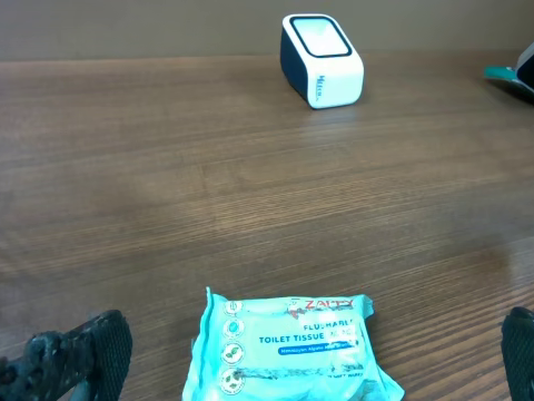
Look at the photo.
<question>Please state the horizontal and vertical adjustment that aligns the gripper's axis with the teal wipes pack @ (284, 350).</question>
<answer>left: 2.0 cm, down: 10.5 cm</answer>
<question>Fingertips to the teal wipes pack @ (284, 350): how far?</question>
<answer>13.7 cm</answer>
